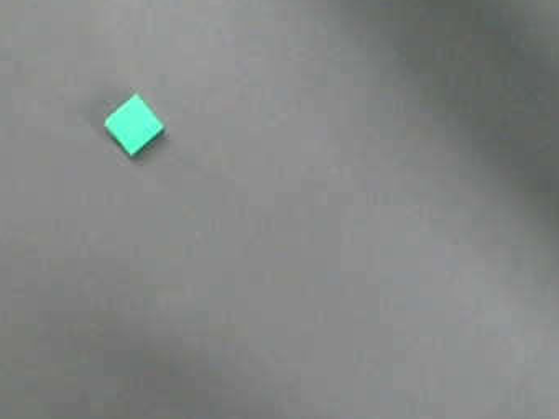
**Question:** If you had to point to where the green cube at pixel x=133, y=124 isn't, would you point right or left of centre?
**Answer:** Right.

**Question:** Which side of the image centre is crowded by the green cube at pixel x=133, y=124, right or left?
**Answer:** Left.

